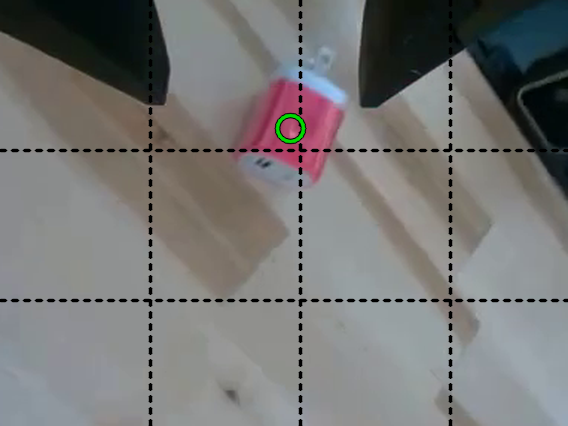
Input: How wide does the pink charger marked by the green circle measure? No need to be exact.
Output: I'd put it at 3 cm.
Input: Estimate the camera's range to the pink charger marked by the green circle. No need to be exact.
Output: Roughly 16 cm from the viewpoint.
